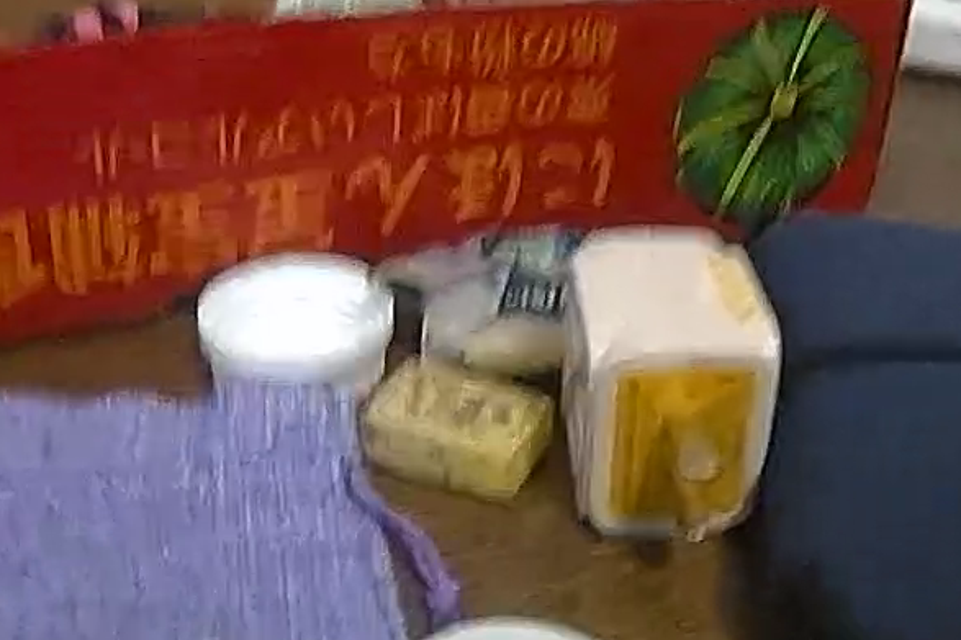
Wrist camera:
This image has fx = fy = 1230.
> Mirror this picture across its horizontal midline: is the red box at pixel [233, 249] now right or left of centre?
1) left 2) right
1)
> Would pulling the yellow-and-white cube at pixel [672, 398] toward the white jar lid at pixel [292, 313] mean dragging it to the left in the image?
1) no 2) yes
2)
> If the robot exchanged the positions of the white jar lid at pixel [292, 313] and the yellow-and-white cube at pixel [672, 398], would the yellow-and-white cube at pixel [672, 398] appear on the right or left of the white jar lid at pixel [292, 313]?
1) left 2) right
1)
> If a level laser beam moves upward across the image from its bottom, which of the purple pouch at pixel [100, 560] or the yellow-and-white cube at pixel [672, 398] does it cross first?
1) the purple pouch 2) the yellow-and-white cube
1)
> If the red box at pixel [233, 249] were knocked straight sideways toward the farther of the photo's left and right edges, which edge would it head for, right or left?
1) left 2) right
2)
